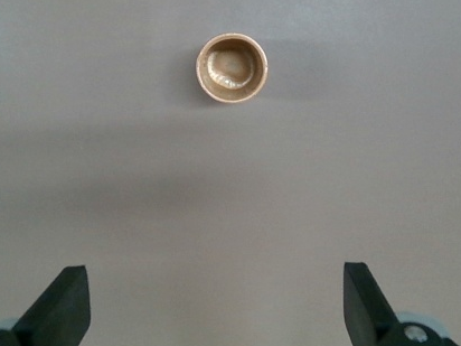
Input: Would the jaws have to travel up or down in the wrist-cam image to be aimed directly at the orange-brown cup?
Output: Up
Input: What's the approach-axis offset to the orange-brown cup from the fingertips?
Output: 438 millimetres
